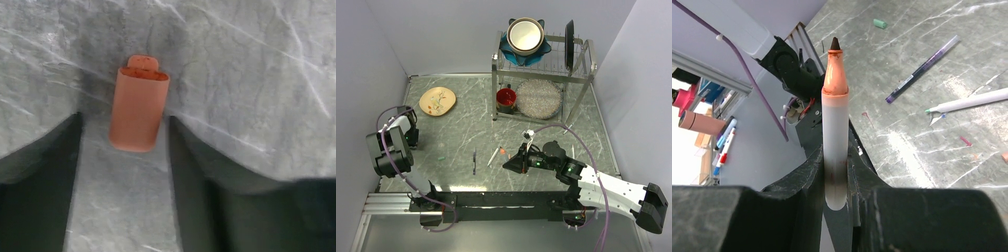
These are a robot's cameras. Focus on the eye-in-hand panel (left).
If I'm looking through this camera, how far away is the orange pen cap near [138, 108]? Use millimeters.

I'd estimate 131 mm.

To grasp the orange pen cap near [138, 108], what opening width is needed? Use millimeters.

23 mm, roughly.

